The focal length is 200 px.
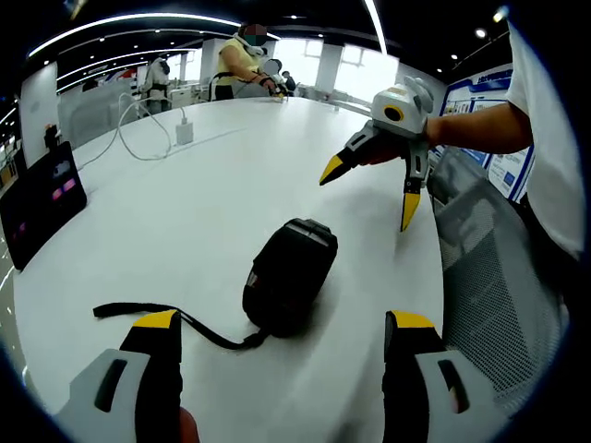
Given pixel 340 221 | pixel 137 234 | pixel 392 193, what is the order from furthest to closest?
pixel 392 193 → pixel 340 221 → pixel 137 234

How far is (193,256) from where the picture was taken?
19.8cm

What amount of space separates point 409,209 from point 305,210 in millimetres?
149

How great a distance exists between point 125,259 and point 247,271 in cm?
15.6

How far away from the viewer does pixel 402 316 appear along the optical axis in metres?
0.085

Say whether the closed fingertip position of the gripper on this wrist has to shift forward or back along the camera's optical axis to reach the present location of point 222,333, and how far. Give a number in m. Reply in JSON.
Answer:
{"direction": "forward", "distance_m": 0.029}

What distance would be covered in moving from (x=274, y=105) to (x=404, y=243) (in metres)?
1.116

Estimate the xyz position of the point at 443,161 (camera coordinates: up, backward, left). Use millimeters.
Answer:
(494, -1149, -1247)

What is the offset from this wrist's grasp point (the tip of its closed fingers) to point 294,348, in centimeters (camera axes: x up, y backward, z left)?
(-5.2, -3.1, -0.1)

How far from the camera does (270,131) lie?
57.7cm

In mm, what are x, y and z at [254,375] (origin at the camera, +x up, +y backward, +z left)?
(-125, -122, 29)

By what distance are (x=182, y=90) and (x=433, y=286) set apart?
3869mm

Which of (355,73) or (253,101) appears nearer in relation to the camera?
(253,101)

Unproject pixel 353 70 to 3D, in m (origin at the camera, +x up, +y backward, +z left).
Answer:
(4.165, -3.892, -1.739)

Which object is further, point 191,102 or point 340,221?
point 191,102

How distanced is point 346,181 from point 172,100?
3.314 m

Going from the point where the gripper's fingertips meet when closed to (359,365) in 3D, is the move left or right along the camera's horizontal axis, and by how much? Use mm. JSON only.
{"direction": "right", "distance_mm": 62}

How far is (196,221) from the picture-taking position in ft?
0.777

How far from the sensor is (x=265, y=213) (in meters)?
0.271

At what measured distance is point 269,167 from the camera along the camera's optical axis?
377 millimetres

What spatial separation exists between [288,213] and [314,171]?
0.161m

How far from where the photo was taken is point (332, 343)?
15.3 centimetres

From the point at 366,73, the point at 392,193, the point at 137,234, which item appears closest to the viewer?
the point at 137,234

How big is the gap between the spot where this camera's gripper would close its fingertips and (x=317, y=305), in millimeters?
75

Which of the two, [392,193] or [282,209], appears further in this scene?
[392,193]

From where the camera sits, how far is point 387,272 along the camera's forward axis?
22.5cm

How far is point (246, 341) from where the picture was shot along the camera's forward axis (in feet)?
0.436
